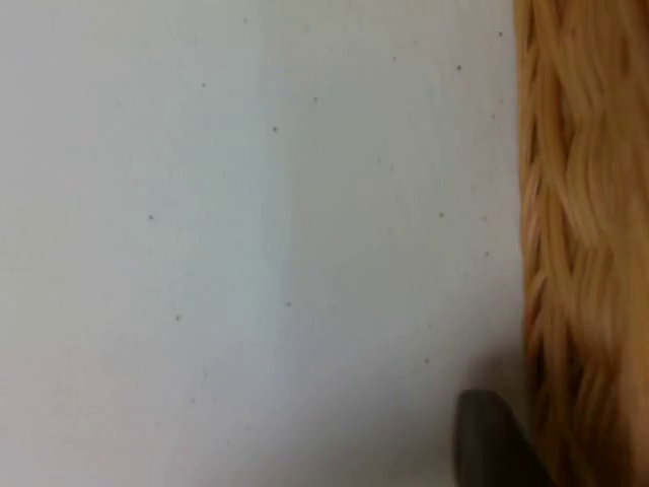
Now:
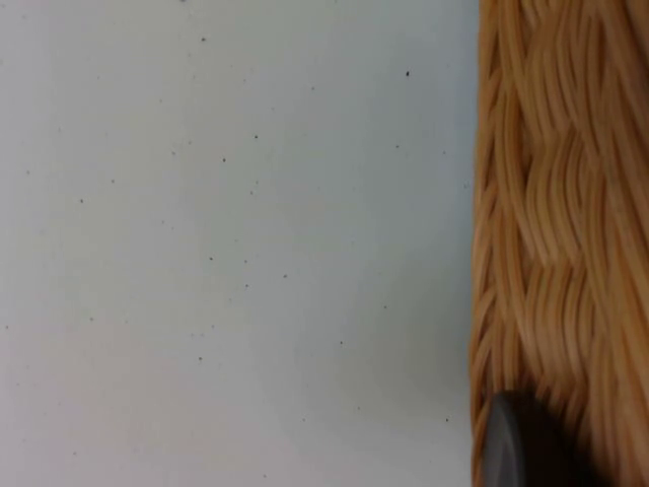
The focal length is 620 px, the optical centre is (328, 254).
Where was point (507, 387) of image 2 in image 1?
on the gripper
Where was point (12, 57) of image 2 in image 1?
out of view
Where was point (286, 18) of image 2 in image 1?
out of view
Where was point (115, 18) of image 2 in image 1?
out of view
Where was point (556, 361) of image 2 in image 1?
moved
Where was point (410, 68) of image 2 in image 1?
out of view
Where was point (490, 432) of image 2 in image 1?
on the gripper
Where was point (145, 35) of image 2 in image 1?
out of view
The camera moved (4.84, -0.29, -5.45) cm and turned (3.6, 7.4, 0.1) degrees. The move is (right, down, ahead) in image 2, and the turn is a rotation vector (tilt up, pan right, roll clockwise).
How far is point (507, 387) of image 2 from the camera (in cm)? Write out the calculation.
In image 1: it moves with the camera, so can't triangulate
Estimated depth ≈ 12.2 cm
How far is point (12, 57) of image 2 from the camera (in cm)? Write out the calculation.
In image 1: out of view, so can't triangulate
Estimated depth ≈ 17.9 cm
